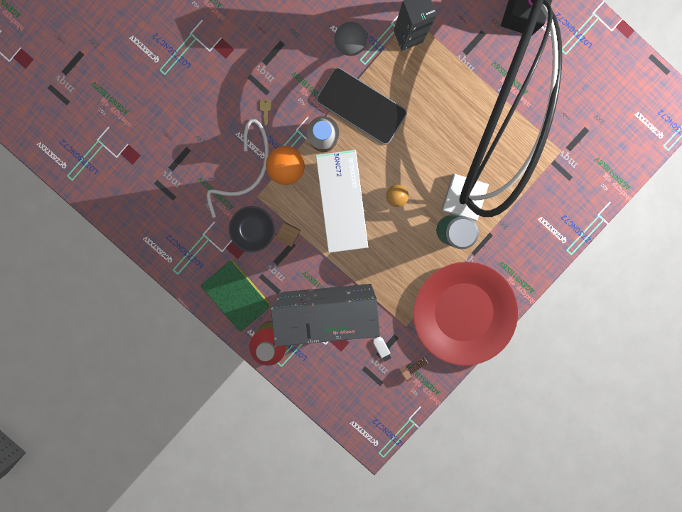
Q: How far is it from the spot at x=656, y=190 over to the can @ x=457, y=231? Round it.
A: Around 1.3 metres.
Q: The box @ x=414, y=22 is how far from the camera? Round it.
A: Around 1.1 metres.
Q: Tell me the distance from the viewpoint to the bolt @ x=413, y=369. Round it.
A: Around 1.4 metres.
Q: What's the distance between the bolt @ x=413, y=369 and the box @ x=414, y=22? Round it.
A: Around 0.6 metres.
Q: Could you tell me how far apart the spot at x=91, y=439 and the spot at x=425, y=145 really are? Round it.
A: Around 1.5 metres.
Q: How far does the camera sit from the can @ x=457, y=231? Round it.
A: Around 1.2 metres.
